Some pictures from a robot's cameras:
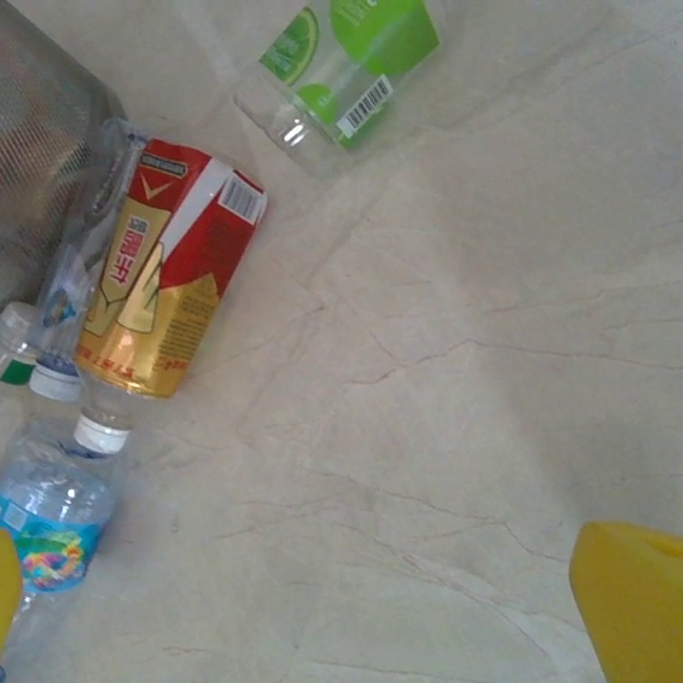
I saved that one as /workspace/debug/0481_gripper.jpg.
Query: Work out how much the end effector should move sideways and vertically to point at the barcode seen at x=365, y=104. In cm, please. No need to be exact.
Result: Slide 4cm to the right and 6cm up.
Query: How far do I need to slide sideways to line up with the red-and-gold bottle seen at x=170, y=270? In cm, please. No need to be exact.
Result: 6cm to the left, roughly.
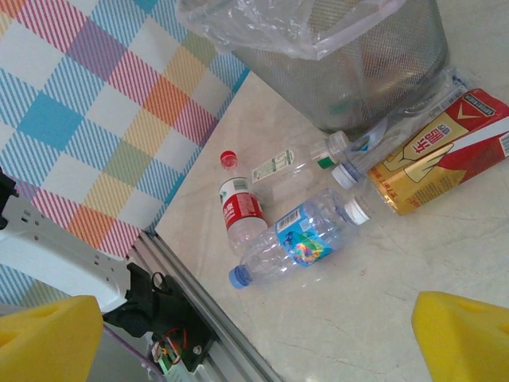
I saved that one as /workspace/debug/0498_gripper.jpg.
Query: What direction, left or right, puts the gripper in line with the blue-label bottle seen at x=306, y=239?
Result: Confirmed: right.
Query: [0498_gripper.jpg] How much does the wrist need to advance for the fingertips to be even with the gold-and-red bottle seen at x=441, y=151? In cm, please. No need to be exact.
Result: Close to 22cm.
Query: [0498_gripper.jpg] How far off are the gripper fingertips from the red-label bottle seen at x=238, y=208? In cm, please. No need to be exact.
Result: 39cm, roughly.
